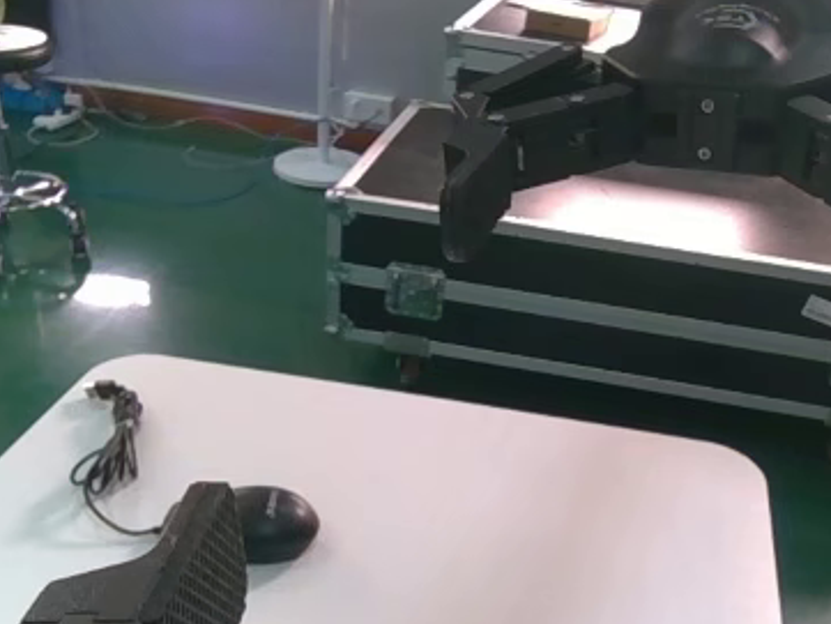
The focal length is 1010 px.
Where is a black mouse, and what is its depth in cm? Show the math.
Position in the image: (268, 519)
Edge pixels: (272, 487), (287, 561)
Size in the image = sqrt((287 - 272)^2 + (561 - 487)^2) = 76 px
True size ≈ 5.2 cm
Distance = focal length * true size / size in the image = 1010 * 5.2 / 76 = 69.1 cm
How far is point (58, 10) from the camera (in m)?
3.57
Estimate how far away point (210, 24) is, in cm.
350.6
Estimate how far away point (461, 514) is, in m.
0.74
